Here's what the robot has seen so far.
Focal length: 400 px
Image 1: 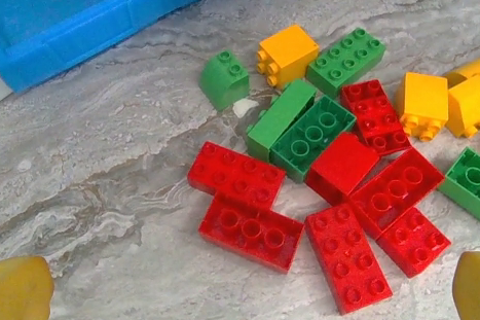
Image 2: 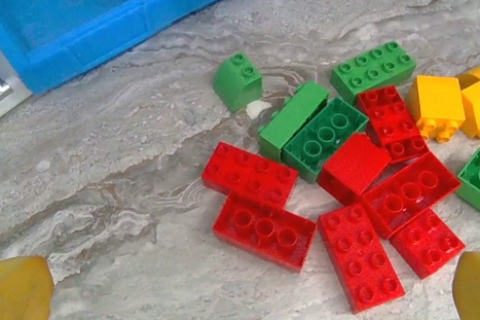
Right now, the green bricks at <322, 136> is 9 in from the gripper tips.
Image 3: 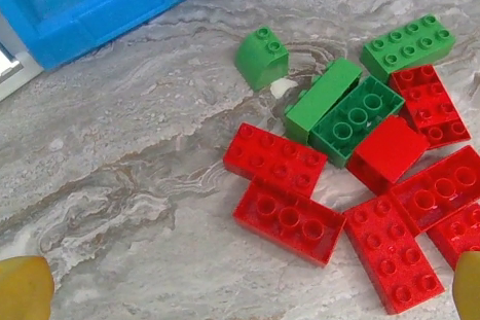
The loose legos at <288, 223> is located 7 in from the end effector's fingertips.
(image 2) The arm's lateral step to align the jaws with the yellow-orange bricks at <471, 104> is 7 in right.
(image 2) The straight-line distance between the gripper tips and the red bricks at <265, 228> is 7 in.
